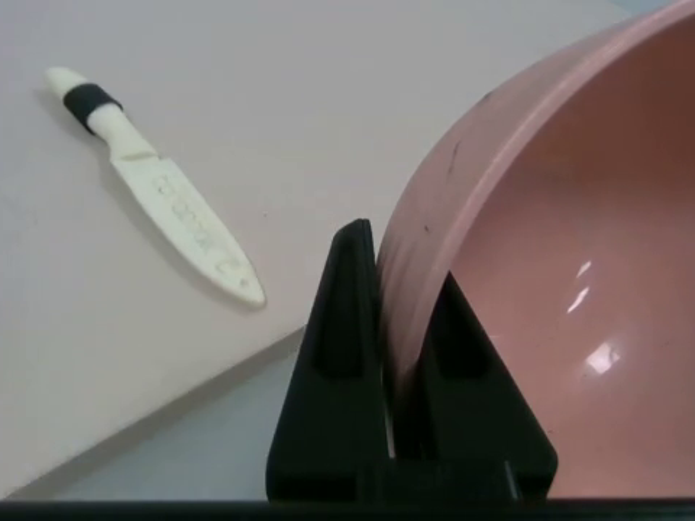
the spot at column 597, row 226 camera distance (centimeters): 14.7
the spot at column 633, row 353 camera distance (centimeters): 15.3
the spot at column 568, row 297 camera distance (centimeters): 15.1
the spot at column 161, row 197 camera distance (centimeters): 24.3
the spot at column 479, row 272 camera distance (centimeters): 14.0
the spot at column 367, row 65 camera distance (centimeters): 40.2
